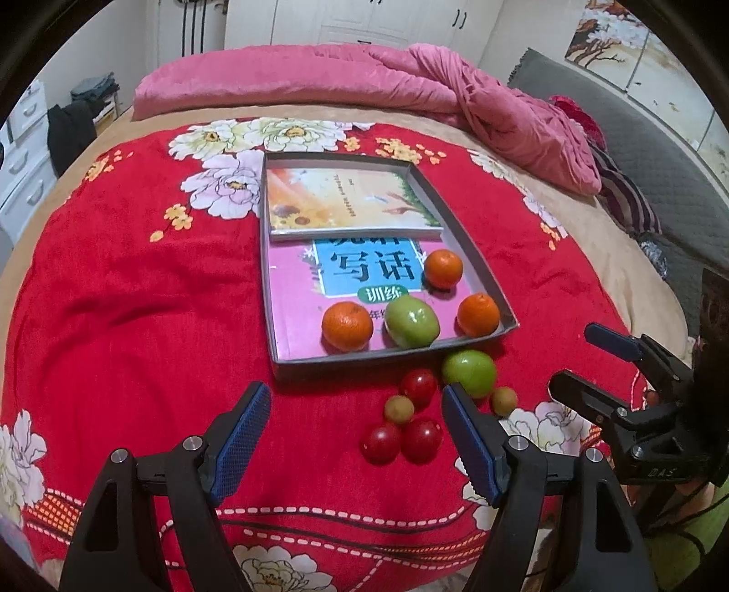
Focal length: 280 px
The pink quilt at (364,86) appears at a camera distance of 55.5 centimeters.
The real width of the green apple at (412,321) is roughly 4.0 centimeters.
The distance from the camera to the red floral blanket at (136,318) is 20.1 centimeters.
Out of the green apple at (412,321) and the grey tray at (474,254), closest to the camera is the green apple.
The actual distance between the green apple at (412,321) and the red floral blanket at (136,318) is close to 24.8 centimeters.
